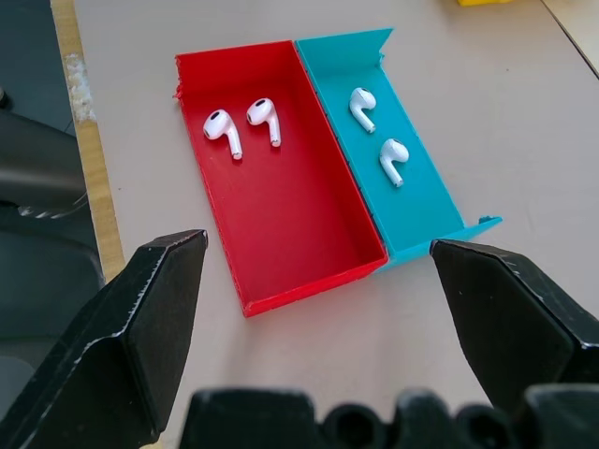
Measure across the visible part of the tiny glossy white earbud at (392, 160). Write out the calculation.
Real span ~ 2.7 cm
Edges: (389, 178), (397, 141)
Span in pixels = sqrt((397 - 389)**2 + (178 - 141)**2) = 38 px
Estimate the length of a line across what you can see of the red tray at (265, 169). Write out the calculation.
Real span ~ 8.4 cm
Edges: (206, 188), (339, 146)
Span in pixels = sqrt((339 - 206)**2 + (188 - 146)**2) = 139 px
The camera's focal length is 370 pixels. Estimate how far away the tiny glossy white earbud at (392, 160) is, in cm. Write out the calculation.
Depth = focal length * real span / span in pixels = 370 * 2.7 / 38 = 26.3 cm
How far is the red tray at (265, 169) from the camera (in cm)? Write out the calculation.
Depth = focal length * real span / span in pixels = 370 * 8.4 / 139 = 22.4 cm
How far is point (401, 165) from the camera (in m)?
0.260
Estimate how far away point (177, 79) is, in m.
0.249
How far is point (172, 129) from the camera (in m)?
0.234
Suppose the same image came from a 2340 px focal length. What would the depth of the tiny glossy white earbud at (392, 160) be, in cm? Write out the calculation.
Depth = focal length * real span / span in pixels = 2340 * 2.7 / 38 = 166.3 cm
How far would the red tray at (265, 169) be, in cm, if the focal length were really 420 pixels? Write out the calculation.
Depth = focal length * real span / span in pixels = 420 * 8.4 / 139 = 25.4 cm
